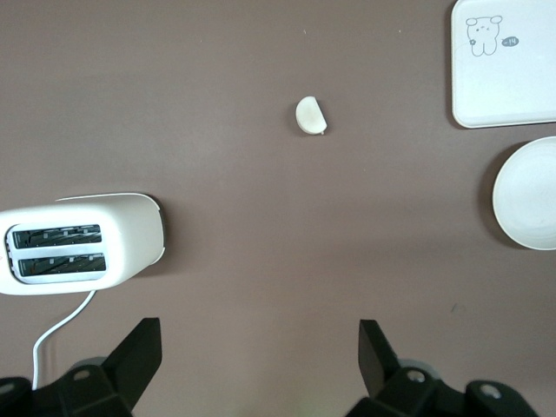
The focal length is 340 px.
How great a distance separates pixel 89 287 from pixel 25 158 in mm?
308

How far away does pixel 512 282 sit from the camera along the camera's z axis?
24.90 inches

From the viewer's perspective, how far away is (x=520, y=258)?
0.626 meters

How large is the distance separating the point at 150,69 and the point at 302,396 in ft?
2.251

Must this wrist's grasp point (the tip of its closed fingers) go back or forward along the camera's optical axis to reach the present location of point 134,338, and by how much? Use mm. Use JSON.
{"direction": "back", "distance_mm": 34}

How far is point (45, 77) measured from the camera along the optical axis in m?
0.601

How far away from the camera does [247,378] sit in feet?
2.191

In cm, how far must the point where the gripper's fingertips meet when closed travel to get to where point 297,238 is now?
46.7

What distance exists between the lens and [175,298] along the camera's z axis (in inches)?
25.57

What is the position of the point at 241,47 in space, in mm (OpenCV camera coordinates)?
(-70, -289, 588)

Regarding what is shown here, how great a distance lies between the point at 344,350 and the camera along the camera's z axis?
2.151 ft

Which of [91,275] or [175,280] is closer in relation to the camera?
[91,275]

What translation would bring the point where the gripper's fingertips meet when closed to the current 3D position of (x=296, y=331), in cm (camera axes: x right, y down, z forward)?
(4.1, 16.9, 48.9)

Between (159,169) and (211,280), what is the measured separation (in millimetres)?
228

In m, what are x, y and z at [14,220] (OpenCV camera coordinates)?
(-0.381, 0.011, 0.478)

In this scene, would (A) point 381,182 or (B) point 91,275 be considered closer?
(B) point 91,275

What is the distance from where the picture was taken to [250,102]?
23.61 inches

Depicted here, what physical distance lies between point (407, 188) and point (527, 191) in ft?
0.717

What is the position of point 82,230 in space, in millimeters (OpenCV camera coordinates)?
(-309, 29, 522)

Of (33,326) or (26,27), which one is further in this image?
(33,326)

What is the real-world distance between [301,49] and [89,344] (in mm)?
694

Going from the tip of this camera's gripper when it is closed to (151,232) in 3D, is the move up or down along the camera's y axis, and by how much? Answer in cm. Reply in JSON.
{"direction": "up", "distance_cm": 2.8}

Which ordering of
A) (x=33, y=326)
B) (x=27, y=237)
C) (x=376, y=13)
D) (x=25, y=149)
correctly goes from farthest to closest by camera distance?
(x=33, y=326) > (x=25, y=149) > (x=376, y=13) > (x=27, y=237)

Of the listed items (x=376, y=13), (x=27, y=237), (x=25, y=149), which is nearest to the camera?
(x=27, y=237)

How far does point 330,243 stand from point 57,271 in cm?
45.2

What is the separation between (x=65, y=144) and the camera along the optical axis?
2.019 ft

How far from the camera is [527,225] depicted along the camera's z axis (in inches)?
24.10
